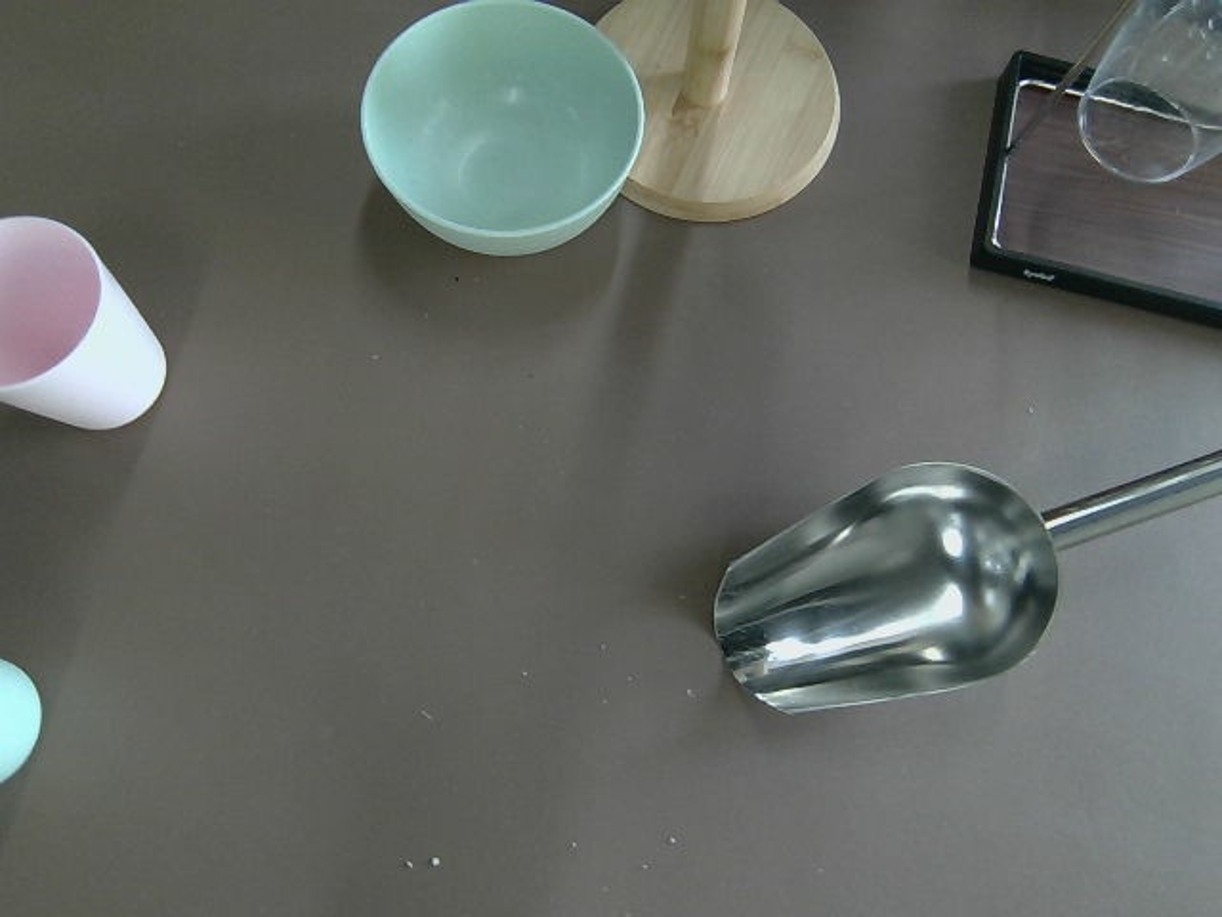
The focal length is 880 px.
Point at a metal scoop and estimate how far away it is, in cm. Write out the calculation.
Location: (913, 587)
Endpoints: (956, 464), (988, 675)
Apparent span = √((988 - 956)² + (675 - 464)²) = 213 px
True span ≈ 9.3 cm
Distance from the camera = focal length × true span / apparent span = 880 × 9.3 / 213 = 38.4 cm
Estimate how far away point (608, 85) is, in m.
0.44
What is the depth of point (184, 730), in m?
0.39
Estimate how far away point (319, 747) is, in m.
0.39
